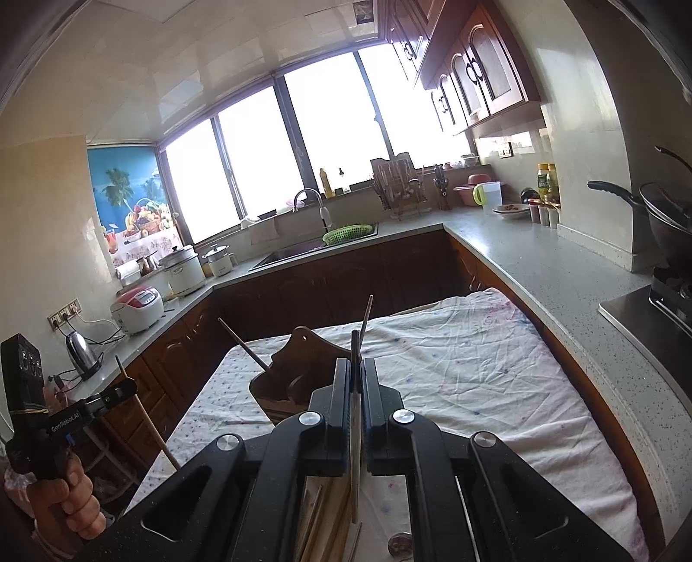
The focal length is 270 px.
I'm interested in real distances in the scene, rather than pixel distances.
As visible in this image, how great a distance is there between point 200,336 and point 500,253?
144.1 centimetres

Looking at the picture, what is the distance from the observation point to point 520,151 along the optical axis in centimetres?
100.4

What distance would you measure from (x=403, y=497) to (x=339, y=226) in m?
1.63

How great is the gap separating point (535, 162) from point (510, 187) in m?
0.36

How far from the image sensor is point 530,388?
30.7 centimetres

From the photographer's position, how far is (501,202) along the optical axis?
3.494ft

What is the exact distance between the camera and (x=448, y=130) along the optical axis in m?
1.32

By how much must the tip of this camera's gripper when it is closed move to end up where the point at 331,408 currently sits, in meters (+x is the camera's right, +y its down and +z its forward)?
(-0.008, 0.002, -0.043)

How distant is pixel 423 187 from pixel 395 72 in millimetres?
1005

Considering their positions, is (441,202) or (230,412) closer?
(230,412)

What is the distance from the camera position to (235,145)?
67.46 inches

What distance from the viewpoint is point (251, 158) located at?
175.7 cm

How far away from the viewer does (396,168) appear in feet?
4.64

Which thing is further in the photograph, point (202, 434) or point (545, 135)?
point (545, 135)

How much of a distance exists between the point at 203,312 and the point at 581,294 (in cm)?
161.3

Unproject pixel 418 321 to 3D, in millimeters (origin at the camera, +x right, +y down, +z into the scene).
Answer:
(144, 55, 565)

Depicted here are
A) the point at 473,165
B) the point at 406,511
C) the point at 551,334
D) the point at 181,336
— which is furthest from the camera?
the point at 473,165

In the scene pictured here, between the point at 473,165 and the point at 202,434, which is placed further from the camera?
the point at 473,165

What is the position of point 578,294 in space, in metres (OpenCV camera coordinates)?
(0.430, -0.004, 0.370)

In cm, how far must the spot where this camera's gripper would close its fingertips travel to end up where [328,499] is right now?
25.0

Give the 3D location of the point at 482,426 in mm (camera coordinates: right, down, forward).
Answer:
(172, 171, 290)

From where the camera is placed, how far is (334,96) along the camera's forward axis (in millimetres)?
1529

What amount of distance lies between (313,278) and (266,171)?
1.06 metres

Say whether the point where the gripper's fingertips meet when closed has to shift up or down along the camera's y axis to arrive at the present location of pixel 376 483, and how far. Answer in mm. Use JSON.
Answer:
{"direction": "down", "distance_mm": 192}

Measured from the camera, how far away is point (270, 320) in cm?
149.2

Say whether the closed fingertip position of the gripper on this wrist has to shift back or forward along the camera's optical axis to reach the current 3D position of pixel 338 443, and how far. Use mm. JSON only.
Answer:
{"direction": "back", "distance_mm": 58}

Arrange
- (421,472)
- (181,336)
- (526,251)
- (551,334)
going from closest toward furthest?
(421,472)
(551,334)
(526,251)
(181,336)
